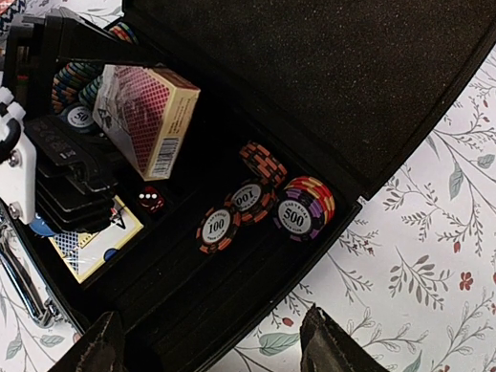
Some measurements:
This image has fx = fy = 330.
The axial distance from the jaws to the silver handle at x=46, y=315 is 3in.
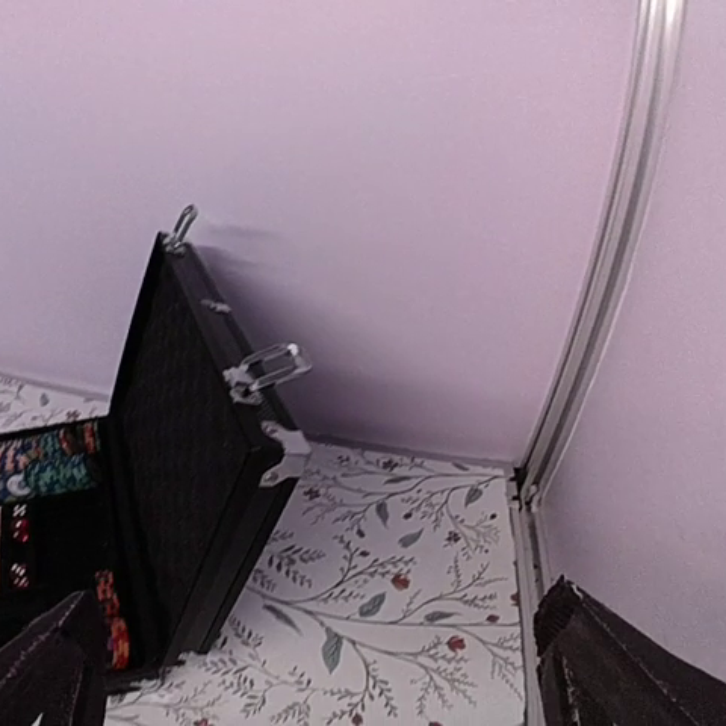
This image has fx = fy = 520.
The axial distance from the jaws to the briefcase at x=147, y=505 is 9in.
